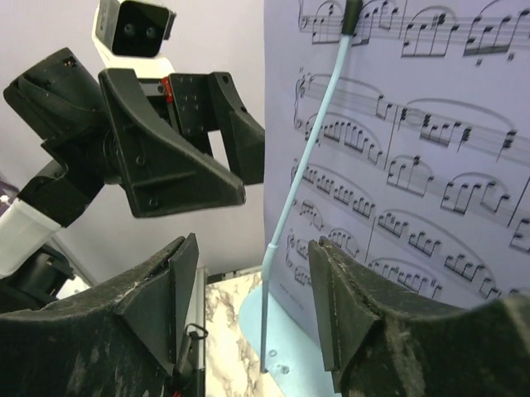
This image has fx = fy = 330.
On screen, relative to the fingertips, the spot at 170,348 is lower.
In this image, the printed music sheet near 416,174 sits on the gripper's right.
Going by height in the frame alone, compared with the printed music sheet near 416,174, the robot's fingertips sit lower.
